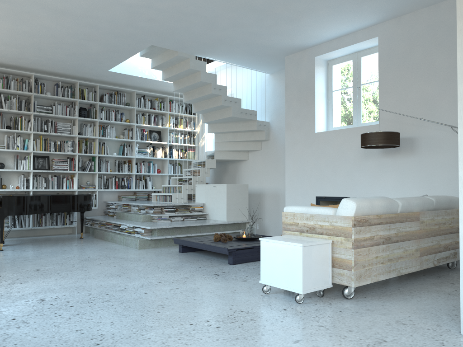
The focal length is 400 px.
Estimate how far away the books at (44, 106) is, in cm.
794.3
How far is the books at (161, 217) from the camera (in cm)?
707.6
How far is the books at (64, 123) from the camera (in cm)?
815.8
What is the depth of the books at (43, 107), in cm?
793.8
